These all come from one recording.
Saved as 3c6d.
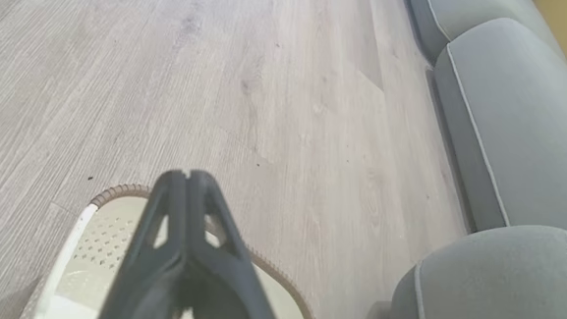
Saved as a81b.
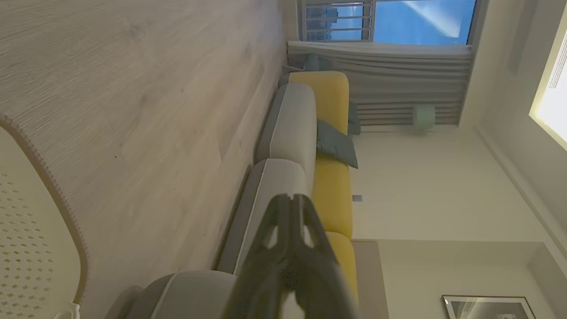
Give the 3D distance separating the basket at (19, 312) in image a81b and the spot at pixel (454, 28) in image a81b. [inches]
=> 187.7
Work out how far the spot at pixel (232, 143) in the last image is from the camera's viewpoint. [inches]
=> 69.8
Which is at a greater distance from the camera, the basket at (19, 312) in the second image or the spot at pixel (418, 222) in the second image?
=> spot at pixel (418, 222) in the second image
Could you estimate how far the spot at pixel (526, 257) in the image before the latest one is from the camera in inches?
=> 29.6
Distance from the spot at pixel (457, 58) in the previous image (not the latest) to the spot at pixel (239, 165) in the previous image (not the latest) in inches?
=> 50.3
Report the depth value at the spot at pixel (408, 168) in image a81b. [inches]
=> 140.9
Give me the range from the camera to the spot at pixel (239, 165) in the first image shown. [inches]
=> 34.0
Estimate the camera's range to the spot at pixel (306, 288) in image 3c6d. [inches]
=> 32.7
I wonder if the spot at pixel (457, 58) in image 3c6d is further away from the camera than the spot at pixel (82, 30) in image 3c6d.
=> Yes.
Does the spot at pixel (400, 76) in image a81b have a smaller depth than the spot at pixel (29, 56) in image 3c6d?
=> No.
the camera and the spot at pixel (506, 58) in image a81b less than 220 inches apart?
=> Yes.
